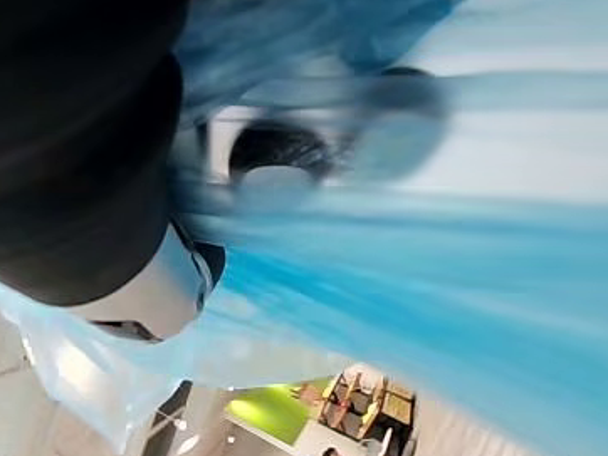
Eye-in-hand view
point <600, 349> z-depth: 10.1 cm.
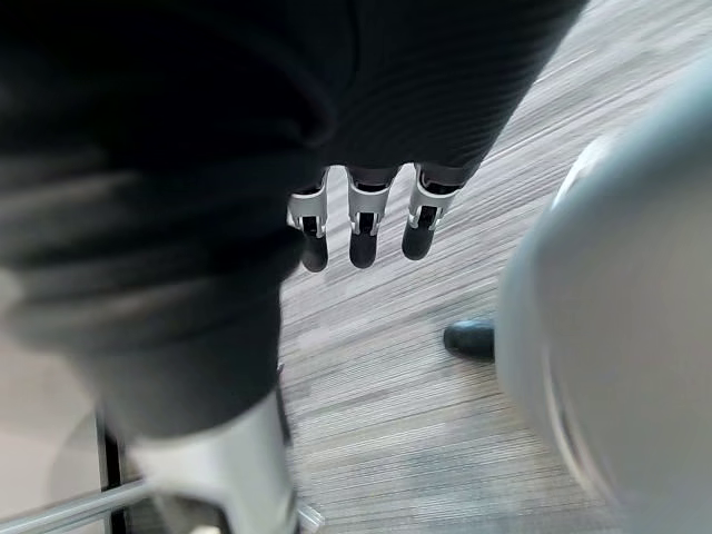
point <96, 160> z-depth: 4.0 cm.
